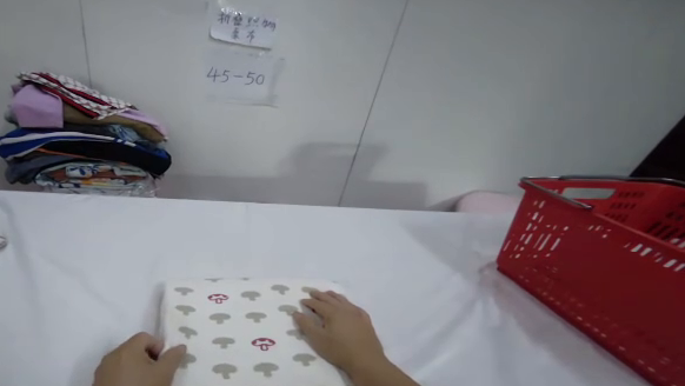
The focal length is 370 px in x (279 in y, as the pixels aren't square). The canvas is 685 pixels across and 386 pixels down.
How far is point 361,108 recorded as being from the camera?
60.87 inches

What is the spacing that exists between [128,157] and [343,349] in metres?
0.87

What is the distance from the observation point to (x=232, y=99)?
129.7cm

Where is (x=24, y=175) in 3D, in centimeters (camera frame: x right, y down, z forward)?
(-86.2, -7.8, 82.1)

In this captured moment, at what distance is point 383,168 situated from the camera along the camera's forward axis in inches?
67.90

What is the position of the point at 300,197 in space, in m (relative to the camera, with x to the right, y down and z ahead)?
(-0.188, 0.027, 1.618)

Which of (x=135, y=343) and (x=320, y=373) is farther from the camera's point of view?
(x=320, y=373)

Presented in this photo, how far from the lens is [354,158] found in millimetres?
1652

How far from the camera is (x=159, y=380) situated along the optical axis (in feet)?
0.95

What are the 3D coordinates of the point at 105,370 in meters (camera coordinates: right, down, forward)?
(-0.219, 0.224, 0.279)

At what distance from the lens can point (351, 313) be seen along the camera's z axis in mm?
478

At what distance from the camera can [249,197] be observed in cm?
150.6

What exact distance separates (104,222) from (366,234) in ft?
1.92

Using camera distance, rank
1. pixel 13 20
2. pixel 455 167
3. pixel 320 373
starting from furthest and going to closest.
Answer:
1. pixel 455 167
2. pixel 13 20
3. pixel 320 373

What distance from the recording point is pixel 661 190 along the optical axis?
87.9 cm

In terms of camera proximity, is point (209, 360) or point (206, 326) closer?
point (209, 360)

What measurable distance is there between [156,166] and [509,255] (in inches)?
35.29

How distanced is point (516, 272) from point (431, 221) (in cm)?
30.1

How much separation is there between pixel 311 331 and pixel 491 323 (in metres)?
0.33

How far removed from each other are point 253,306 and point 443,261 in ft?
1.53

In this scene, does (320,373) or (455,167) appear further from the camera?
(455,167)

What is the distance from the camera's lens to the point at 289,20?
49.67 inches

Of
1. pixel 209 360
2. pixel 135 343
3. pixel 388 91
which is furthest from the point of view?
pixel 388 91
